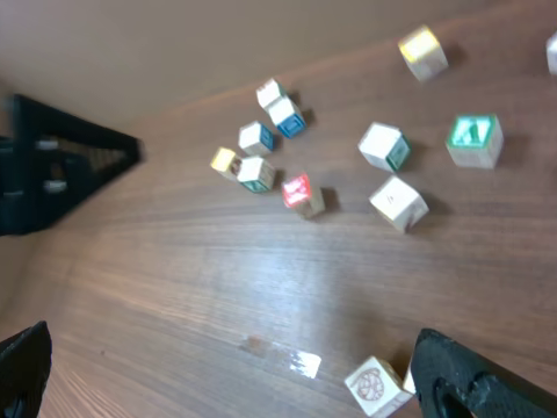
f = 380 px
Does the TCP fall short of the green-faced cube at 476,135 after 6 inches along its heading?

yes

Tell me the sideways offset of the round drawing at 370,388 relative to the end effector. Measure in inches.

right: 3.9 inches

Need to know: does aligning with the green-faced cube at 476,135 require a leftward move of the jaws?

no

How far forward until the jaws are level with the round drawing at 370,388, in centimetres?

11.8 centimetres

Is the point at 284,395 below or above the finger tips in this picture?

below

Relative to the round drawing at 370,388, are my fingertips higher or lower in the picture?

higher

